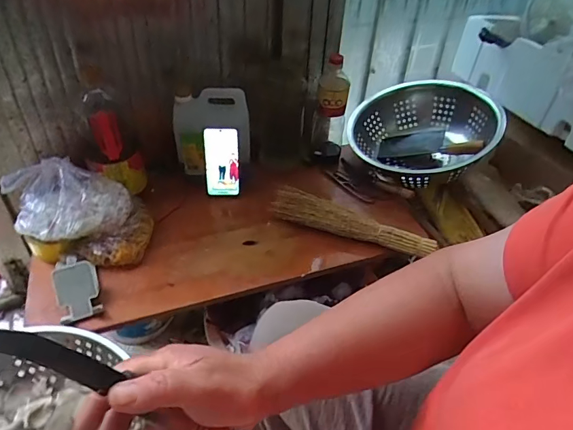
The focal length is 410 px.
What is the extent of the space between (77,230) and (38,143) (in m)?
0.234

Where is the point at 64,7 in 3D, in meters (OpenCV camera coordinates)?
(-0.394, -0.370, 0.728)

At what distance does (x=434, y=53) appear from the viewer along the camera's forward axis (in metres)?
1.209

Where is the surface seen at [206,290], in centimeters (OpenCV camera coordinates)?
(-14.8, 13.9, 75.5)

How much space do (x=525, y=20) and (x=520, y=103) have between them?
1.139ft

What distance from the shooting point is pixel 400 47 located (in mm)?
1162

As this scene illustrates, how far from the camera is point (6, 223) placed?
34.39 inches

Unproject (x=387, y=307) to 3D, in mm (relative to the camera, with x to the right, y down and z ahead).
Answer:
(89, 81, 358)

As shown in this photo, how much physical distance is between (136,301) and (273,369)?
0.496 metres

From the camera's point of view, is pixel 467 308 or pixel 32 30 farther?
pixel 32 30

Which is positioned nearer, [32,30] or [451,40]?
[32,30]

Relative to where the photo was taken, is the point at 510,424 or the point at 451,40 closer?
the point at 510,424

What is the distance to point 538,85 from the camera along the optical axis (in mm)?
912

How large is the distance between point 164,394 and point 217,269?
0.531 metres

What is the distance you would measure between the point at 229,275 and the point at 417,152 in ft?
1.987

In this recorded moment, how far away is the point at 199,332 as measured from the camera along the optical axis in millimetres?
946

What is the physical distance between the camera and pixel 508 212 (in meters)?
1.020

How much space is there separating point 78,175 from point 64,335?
0.309 m

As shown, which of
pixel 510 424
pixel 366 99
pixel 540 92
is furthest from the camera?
pixel 366 99

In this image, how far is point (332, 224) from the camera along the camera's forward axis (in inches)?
33.36

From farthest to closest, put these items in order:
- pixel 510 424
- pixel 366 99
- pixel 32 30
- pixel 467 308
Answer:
pixel 366 99, pixel 32 30, pixel 467 308, pixel 510 424

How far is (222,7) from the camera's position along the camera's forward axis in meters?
0.782

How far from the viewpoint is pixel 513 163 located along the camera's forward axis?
99.5 centimetres
